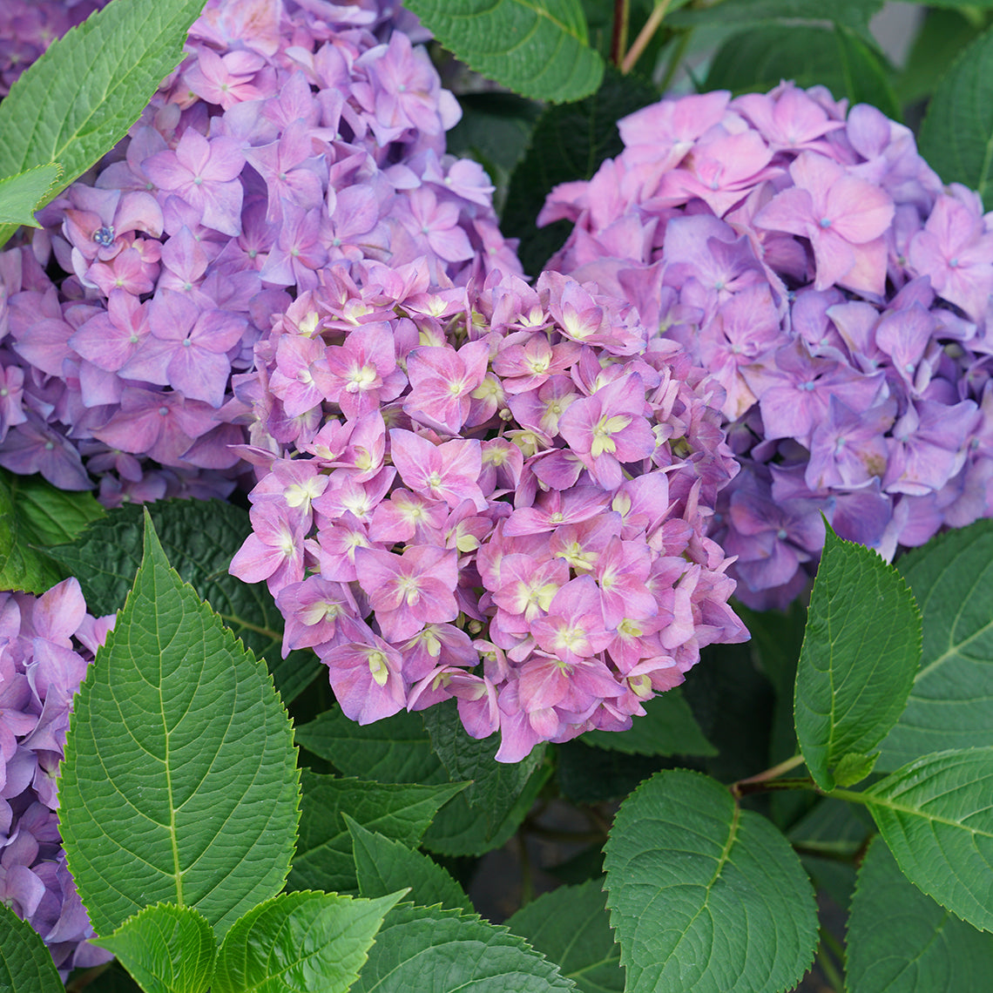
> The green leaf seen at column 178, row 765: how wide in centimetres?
6.5 centimetres
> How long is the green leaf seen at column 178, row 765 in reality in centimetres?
10.8 centimetres
